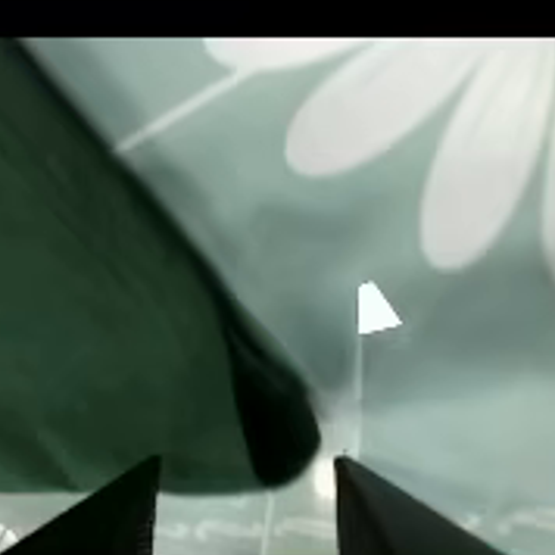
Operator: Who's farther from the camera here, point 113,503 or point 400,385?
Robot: Point 400,385 is further.
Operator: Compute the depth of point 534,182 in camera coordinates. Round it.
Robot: I'd say 13 centimetres.
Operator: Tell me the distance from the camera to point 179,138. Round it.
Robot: 15 centimetres, roughly.
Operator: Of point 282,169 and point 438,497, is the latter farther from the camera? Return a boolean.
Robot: True
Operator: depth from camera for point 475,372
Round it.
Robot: Maybe 17 centimetres.
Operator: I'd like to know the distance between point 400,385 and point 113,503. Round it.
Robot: Roughly 8 centimetres.
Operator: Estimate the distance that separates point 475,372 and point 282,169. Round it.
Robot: Best guess: 7 centimetres.
